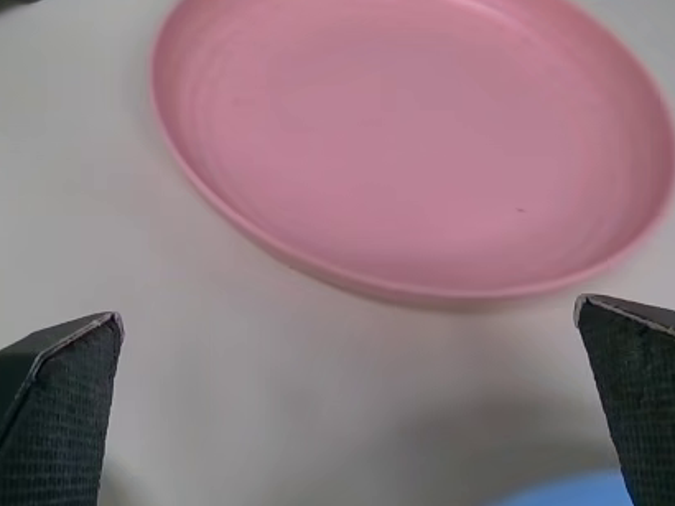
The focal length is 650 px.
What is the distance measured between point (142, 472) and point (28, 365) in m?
0.108

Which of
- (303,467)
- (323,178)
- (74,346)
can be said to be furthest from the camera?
(323,178)

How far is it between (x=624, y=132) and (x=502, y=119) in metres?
0.049

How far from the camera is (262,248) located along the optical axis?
0.725ft

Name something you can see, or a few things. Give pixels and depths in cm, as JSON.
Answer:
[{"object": "pink plate", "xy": [415, 112], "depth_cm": 28.5}]

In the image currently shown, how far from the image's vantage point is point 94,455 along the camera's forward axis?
0.084m

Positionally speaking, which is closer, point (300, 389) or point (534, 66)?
point (300, 389)

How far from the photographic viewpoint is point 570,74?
0.304 meters

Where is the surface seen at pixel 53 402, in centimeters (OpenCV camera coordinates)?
(-3.3, 1.7, 7.2)

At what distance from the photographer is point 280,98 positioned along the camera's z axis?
274 mm

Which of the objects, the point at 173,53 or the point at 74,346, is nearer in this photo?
the point at 74,346

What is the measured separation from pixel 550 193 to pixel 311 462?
149 mm

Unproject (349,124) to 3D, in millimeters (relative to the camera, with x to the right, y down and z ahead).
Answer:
(5, -52, 272)

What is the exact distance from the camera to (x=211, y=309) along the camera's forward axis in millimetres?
203

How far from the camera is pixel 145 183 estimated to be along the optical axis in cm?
23.0

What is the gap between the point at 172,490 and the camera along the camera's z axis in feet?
0.538

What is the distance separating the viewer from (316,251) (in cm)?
22.5

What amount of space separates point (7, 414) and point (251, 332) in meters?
0.138
